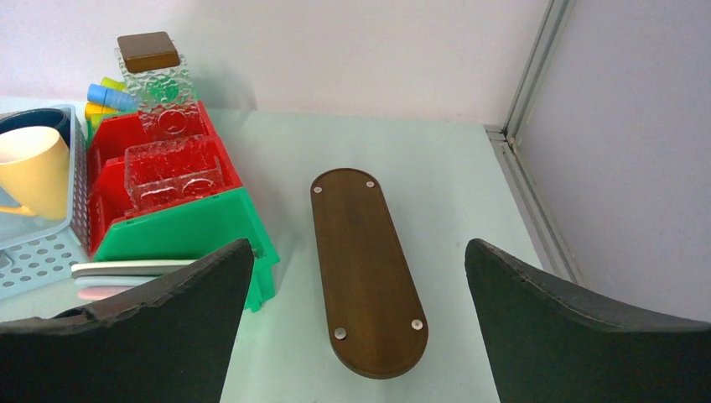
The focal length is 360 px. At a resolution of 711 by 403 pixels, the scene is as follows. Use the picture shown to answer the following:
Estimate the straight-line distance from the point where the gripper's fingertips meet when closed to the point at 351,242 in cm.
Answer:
30.8

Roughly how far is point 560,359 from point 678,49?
454mm

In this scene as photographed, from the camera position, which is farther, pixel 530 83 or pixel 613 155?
pixel 530 83

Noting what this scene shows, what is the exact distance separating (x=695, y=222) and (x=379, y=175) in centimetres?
38.1

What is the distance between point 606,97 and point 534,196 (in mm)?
193

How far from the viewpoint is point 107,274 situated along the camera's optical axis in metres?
0.37

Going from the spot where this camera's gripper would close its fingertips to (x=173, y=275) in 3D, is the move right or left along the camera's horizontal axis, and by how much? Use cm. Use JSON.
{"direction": "left", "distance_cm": 5.2}

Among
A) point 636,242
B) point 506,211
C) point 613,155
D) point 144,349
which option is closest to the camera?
point 144,349

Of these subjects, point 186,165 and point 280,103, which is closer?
point 186,165

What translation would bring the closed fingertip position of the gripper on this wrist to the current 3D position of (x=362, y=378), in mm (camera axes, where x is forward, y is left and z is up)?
(201, -5, -153)

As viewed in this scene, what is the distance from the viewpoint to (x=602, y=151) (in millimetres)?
476

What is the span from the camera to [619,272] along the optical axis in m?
0.43

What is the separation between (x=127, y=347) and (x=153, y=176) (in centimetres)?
46.3

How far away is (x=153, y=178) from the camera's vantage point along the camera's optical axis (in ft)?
1.54

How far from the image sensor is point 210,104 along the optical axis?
740mm

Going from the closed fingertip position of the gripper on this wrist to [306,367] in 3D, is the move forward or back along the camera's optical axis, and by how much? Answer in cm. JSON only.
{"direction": "forward", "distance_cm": 20.4}

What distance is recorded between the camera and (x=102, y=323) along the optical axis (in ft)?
0.21

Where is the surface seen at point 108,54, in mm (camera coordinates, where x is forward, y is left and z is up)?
(675, 473, 281)

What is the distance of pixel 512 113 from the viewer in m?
0.72

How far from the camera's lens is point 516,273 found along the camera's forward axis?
102 millimetres

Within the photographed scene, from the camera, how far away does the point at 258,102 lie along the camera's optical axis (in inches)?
28.94

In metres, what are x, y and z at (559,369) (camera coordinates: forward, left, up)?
(0.079, -0.045, -0.037)

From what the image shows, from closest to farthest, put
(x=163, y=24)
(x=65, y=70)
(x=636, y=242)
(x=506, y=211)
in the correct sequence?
1. (x=636, y=242)
2. (x=506, y=211)
3. (x=163, y=24)
4. (x=65, y=70)

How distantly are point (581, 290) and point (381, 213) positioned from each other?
405 millimetres

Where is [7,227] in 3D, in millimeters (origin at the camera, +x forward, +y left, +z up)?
(454, 445, -31)

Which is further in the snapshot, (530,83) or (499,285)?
(530,83)

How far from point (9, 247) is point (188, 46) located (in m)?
0.45
